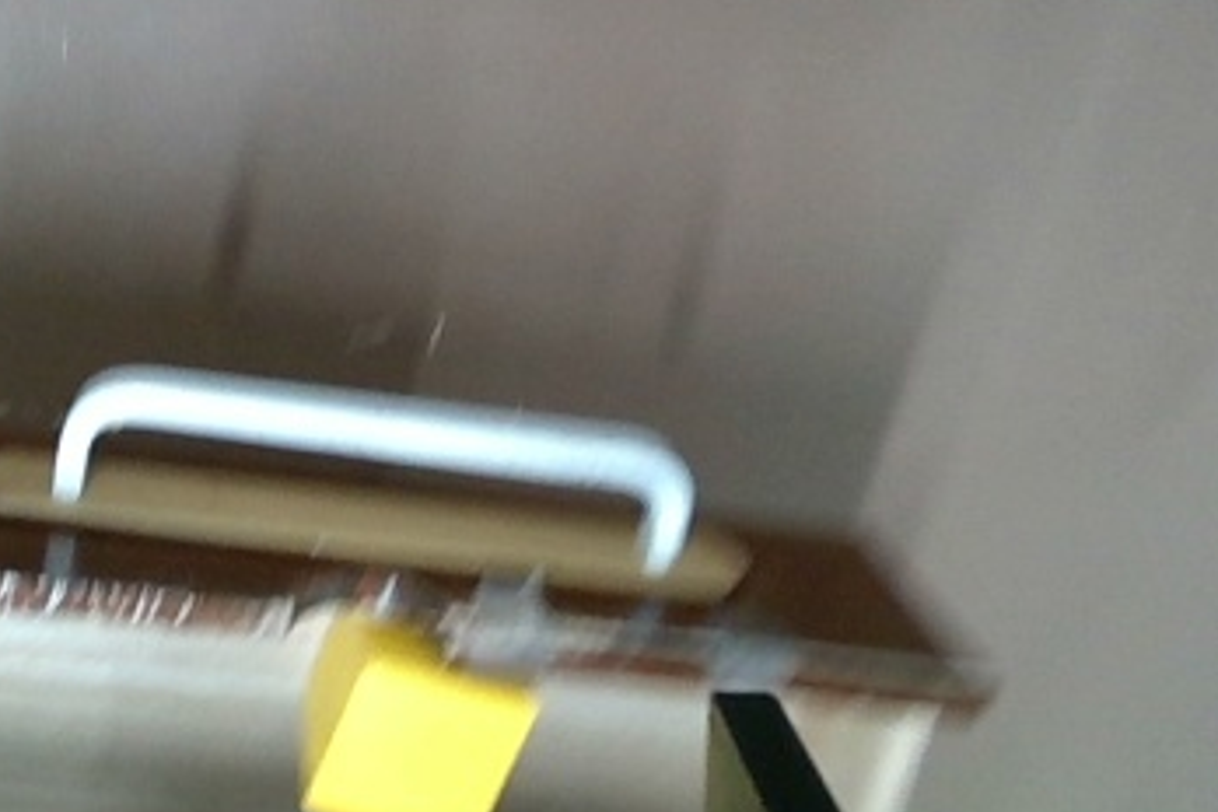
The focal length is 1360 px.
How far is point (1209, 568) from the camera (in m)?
0.578
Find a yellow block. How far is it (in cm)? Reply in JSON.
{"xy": [414, 743], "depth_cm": 36.2}
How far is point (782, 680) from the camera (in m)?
0.360
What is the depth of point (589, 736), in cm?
42.6
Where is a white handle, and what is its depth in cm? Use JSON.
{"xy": [561, 453], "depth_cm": 37.9}
